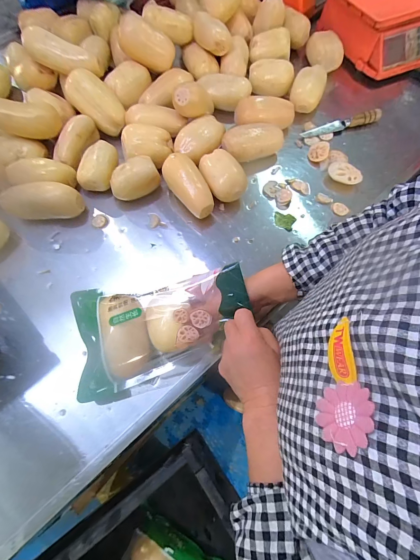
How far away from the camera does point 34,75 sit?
0.69 m

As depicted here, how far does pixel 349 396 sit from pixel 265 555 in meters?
0.18

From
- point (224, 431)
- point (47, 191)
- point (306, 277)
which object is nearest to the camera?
point (306, 277)

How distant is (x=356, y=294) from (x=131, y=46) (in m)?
0.80

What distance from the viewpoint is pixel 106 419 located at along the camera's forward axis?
42.5cm

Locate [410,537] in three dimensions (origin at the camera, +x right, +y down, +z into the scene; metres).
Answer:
(0.085, 0.109, 0.116)

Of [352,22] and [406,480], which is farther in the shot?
[352,22]

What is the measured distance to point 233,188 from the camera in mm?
547

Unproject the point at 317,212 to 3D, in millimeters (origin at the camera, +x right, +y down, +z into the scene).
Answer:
(230, -145, 582)

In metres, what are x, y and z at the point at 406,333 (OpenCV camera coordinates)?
(0.103, 0.028, 0.143)

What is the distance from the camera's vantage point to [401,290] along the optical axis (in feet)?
0.52

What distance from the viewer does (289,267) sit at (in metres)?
0.37

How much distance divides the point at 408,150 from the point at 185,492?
0.92m

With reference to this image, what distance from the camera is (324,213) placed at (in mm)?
579

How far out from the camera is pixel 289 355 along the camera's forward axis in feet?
0.82

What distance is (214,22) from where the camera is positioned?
0.67 m

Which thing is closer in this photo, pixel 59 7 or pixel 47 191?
pixel 47 191

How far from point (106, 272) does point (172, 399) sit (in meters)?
0.27

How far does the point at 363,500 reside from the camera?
136 millimetres

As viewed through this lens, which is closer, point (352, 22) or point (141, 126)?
point (141, 126)

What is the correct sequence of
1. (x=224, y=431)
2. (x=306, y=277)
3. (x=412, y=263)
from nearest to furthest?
(x=412, y=263), (x=306, y=277), (x=224, y=431)

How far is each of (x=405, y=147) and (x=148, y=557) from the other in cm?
97.3

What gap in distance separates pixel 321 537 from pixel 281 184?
0.59 metres
